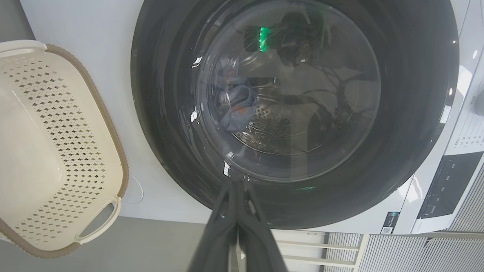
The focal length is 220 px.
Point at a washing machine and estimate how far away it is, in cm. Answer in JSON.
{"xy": [369, 63], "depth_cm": 31.7}
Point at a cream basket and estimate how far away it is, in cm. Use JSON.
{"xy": [40, 168], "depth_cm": 41.0}
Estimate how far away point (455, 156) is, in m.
0.36
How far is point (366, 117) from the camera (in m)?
0.34
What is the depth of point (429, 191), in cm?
40.1
